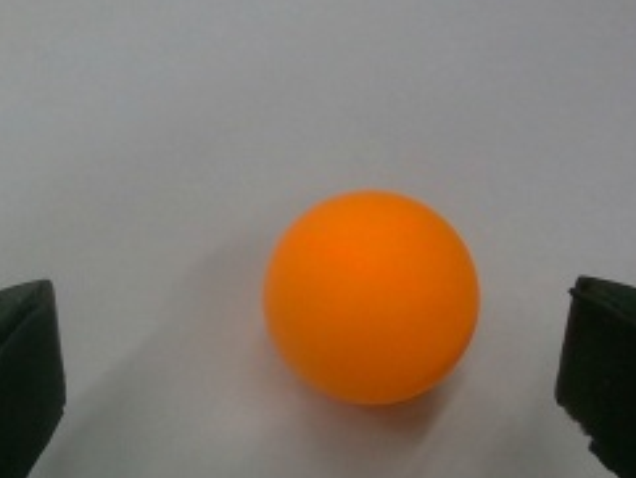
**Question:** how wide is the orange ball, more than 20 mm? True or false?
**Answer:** true

